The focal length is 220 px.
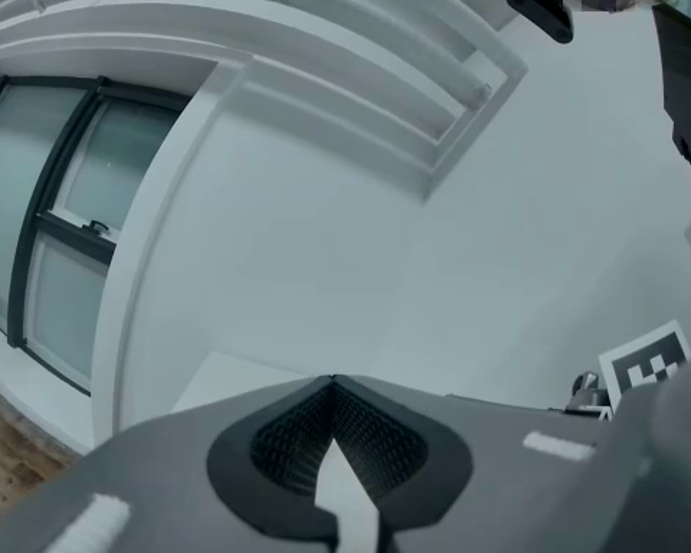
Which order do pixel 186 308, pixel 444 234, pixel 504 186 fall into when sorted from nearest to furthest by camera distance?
pixel 504 186, pixel 186 308, pixel 444 234

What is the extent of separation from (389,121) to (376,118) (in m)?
0.065

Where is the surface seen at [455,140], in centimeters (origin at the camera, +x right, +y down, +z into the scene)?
(49.4, -60.2, 81.6)

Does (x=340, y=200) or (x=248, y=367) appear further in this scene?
(x=340, y=200)

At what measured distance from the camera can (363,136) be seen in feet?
2.620

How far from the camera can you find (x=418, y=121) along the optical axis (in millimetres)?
887

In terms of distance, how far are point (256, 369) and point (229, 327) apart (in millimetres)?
162

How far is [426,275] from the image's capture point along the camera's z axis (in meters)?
0.755

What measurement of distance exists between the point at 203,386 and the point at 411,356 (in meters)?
0.607

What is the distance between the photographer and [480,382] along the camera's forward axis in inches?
17.77

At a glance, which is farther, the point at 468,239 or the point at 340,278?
the point at 340,278

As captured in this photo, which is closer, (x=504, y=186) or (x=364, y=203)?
(x=504, y=186)

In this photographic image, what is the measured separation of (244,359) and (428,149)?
1.169 meters

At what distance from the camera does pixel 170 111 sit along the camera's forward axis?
75.8 cm

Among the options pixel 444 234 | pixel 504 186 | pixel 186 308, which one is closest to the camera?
pixel 504 186

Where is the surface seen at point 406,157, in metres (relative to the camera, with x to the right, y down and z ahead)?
(0.271, -0.520, 0.865)

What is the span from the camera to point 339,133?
0.764m

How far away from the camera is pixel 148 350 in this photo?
55.3cm

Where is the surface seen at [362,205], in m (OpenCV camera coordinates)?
(0.063, -0.269, 0.794)

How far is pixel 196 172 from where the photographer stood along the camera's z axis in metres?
0.603

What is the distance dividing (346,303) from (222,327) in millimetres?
430

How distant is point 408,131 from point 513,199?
1.974ft

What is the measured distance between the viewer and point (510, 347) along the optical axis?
1.377ft
